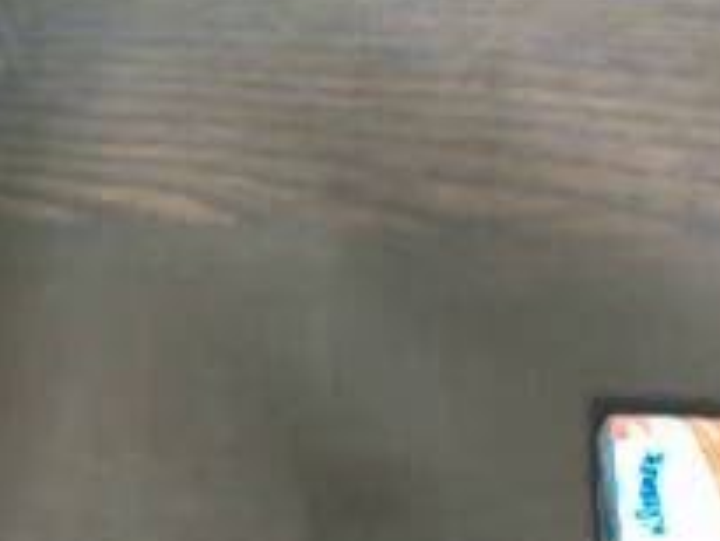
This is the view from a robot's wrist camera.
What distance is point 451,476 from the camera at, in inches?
~15.4 in
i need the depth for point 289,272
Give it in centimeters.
~43.1 cm
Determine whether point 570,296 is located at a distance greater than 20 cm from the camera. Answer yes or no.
yes
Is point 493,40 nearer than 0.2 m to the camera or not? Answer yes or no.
no
